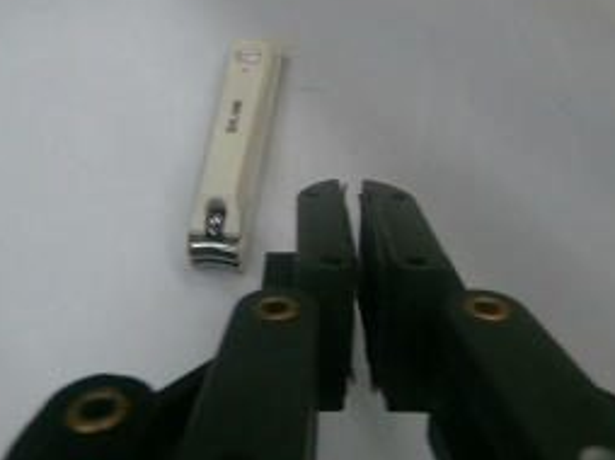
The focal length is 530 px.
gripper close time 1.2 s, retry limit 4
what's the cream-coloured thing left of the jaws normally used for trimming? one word Nails
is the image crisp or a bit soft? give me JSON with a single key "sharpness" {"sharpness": "a bit soft"}
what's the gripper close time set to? 1.2 s
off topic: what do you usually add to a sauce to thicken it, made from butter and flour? A roux
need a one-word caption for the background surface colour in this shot White
